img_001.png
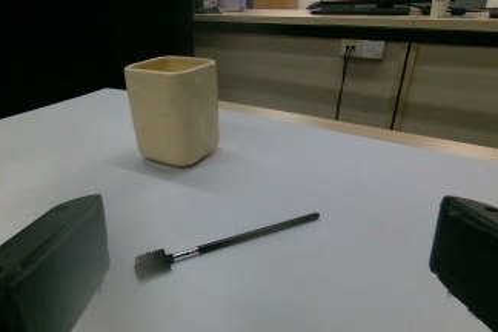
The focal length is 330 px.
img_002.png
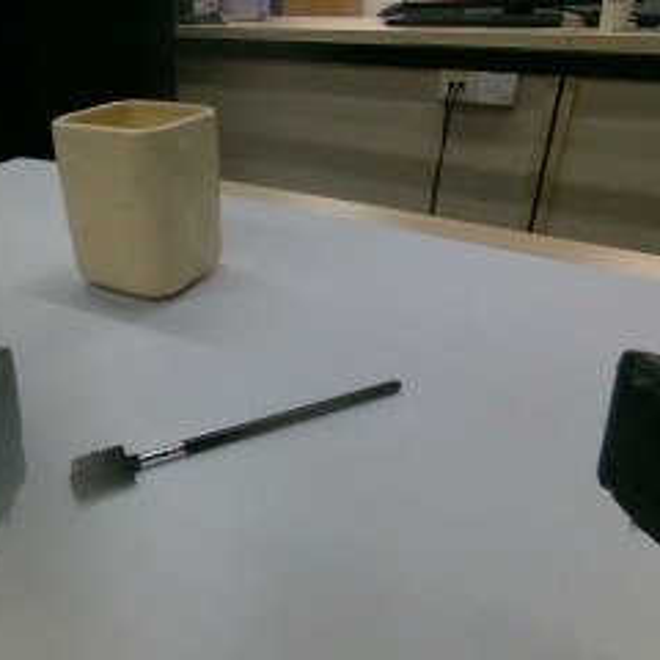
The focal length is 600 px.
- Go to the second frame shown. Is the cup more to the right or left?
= left
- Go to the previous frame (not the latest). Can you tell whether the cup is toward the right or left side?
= left
